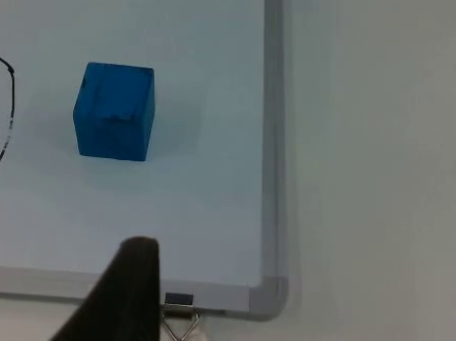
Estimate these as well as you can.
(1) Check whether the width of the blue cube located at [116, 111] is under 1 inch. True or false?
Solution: False
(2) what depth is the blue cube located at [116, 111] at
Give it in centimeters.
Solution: About 42.5 centimeters
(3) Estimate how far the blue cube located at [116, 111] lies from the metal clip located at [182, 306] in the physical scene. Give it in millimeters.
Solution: About 134 millimeters
